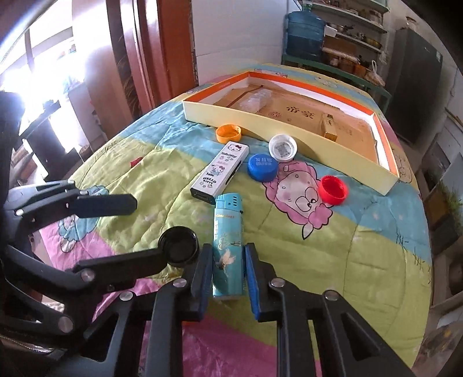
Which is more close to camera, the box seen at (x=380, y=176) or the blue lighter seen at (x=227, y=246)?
blue lighter
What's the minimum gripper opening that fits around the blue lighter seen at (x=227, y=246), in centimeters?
2.0
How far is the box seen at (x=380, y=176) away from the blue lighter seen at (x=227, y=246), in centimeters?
18.3
